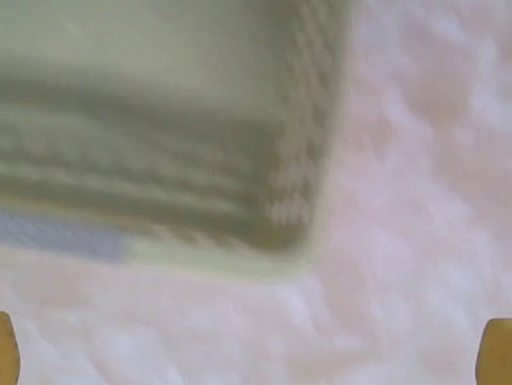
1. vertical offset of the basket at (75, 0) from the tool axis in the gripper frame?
1.2 centimetres up
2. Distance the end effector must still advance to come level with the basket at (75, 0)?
21.3 centimetres
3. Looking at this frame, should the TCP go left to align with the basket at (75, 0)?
Yep
